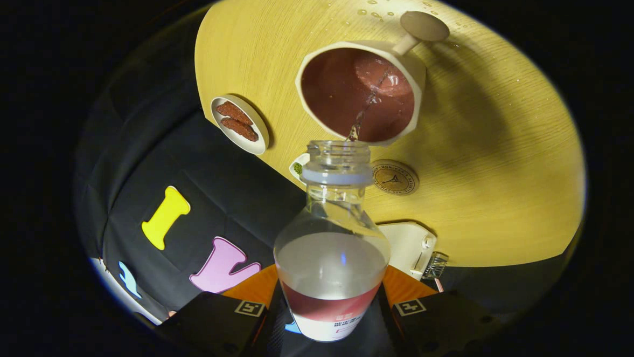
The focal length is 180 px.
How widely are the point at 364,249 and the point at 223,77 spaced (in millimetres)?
414

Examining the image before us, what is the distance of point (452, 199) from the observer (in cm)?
23.9

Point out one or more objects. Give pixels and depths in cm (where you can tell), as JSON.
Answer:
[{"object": "table", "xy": [495, 167]}, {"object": "small dish", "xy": [239, 123], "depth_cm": 38.3}, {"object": "coaster", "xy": [394, 177], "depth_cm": 27.6}, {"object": "bottle", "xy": [332, 248], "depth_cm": 7.6}, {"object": "cup", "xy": [360, 92], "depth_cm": 14.3}]

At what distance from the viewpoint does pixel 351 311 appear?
0.073 metres

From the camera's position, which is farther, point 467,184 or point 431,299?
point 467,184

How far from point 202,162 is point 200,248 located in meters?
0.397

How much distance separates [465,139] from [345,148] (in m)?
0.180

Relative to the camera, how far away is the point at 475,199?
201 millimetres

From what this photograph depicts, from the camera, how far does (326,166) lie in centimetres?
8.1

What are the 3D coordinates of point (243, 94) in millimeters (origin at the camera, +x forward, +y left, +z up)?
(304, 156, 202)

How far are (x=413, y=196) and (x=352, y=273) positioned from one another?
281mm

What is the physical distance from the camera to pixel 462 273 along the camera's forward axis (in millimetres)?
611

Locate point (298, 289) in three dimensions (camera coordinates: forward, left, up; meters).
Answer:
(0.074, 0.011, -0.066)

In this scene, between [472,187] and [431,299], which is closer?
[431,299]

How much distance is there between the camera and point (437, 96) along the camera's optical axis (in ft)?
0.441

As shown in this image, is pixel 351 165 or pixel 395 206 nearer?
pixel 351 165

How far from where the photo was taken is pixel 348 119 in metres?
0.125

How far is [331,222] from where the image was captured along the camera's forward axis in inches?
3.28
